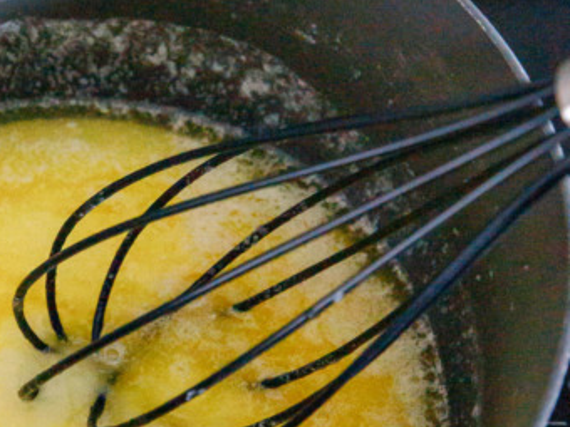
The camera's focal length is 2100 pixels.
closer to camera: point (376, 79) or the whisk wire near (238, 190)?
The whisk wire near (238, 190).

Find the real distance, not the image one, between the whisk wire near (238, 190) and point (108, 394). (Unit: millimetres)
About 84 millimetres.

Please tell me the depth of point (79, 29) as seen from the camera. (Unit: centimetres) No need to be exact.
About 49 centimetres.

